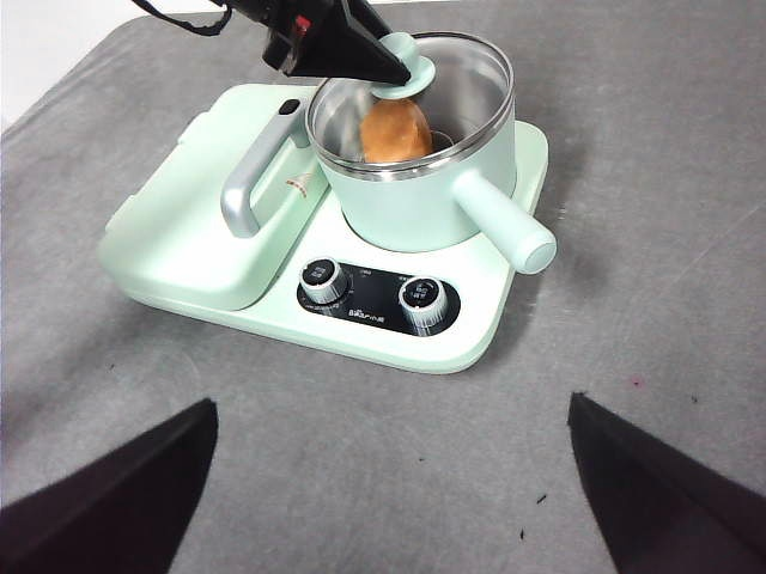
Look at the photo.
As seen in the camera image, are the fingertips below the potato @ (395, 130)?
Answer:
Yes.
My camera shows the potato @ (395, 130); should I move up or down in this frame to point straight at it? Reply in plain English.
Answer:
Up, in its own frame.
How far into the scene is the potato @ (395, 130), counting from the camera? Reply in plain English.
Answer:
Close to 399 mm.
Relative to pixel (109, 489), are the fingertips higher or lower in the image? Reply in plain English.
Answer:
The fingertips are higher in the image.
